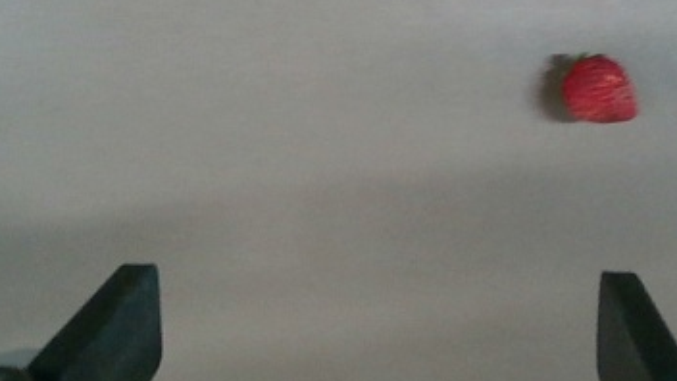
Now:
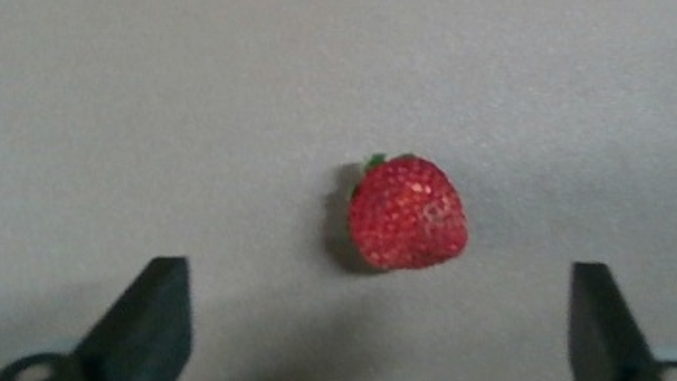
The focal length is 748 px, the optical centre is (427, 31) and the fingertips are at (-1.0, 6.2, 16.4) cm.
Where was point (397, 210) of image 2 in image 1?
[597, 89]
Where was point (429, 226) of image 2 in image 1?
[616, 101]
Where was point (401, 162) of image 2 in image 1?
[599, 59]
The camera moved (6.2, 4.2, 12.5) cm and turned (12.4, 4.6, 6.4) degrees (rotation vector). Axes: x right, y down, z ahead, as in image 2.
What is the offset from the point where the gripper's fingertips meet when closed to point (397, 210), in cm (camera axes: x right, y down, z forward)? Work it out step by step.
In image 1: (597, 89)
Lens distortion: small
Corrected for the turn = (597, 89) rotated by (-12.4, -4.6, -6.4) degrees = (555, 238)
Disparity in x = 555 - 397 = 158 px
Pixels from centre = 555 - 427 = 128 px
Depth = (focal length · move right - pixels from centre · move ahead) / disparity = (748 · 6.2 - 128 · 12.5) / 158 = (4637.6 - 1600) / 158 = 3037.6 / 158 = 19.2 cm
Right of the camera = (x - centre x) · depth / focal length = (397 - 427) · 19.2 / 748 = -0.8 cm
Down from the camera = (y - centre y) · depth / focal length = (210 - 31) · 19.2 / 748 = 4.6 cm
Offset = (right, down, depth) - fingertips = (-0.8, 4.6, 19.2) - (-1.0, 6.2, 16.4) = (0.2, -1.6, 2.8) cm
Between the fingers? no
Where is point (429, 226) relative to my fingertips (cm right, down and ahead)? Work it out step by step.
In image 1: (616, 101)
Lens distortion: small
Corrected for the turn = (616, 101) rotated by (-12.4, -4.6, -6.4) degrees = (576, 248)
Disparity in x = 576 - 429 = 147 px
Pixels from centre = 576 - 427 = 149 px
Depth = (focal length · move right - pixels from centre · move ahead) / disparity = (748 · 6.2 - 149 · 12.5) / 147 = (4637.6 - 1862.5) / 147 = 2775.1 / 147 = 18.9 cm
Right of the camera = (x - centre x) · depth / focal length = (429 - 427) · 18.9 / 748 = 0.1 cm
Down from the camera = (y - centre y) · depth / focal length = (226 - 31) · 18.9 / 748 = 4.9 cm
Offset = (right, down, depth) - fingertips = (0.1, 4.9, 18.9) - (-1.0, 6.2, 16.4) = (1.1, -1.3, 2.5) cm
Between the fingers? no
